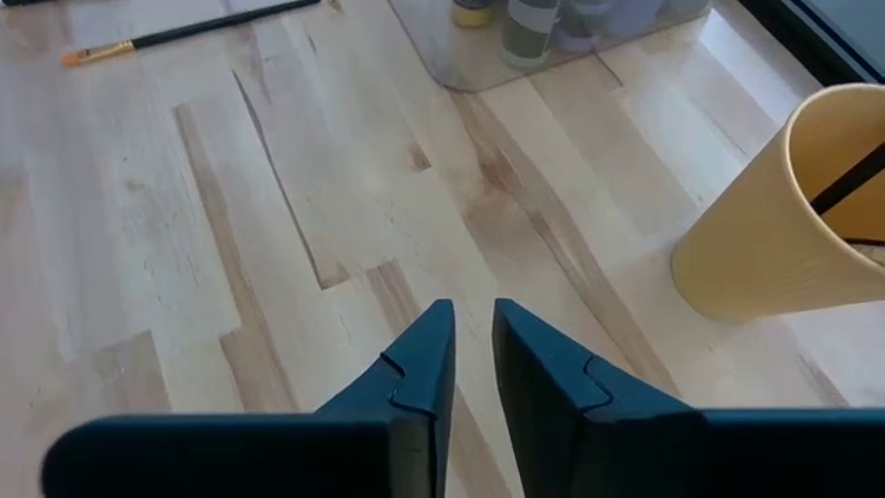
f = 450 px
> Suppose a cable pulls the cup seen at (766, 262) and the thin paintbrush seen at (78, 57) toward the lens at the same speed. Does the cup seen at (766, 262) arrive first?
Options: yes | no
yes
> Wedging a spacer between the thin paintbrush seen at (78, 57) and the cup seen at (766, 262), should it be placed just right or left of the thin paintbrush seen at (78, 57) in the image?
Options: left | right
right
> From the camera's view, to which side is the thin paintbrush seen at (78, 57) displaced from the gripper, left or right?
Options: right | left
left
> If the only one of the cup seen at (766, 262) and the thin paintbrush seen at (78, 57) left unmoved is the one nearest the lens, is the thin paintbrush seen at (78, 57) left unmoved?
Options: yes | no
no
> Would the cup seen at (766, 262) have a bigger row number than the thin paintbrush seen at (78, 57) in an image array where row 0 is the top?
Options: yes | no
yes
